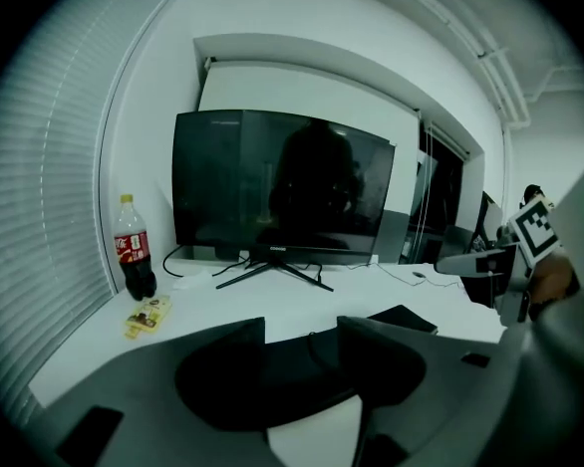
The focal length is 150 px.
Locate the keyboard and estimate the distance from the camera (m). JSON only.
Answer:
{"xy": [302, 362], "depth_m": 0.190}

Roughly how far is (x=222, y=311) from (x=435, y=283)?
0.785 m

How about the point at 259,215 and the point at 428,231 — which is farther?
the point at 428,231

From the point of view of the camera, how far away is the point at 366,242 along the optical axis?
0.449m

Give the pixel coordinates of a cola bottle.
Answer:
(134,250)

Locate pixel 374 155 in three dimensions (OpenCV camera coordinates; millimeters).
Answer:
(230, -225, 370)

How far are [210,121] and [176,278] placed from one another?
45.8cm

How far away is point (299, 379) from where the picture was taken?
0.531ft

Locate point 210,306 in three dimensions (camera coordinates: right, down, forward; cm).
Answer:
(-19.6, 17.1, 31.5)

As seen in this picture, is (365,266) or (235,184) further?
(365,266)

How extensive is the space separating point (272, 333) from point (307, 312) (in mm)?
101

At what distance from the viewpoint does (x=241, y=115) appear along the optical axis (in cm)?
32.1

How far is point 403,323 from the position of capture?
0.262 m

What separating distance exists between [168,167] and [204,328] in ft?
2.211

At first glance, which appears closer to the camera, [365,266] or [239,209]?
[239,209]

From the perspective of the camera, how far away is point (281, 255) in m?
0.572

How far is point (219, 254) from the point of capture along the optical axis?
527 millimetres

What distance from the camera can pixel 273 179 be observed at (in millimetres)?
376

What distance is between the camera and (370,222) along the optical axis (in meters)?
0.429
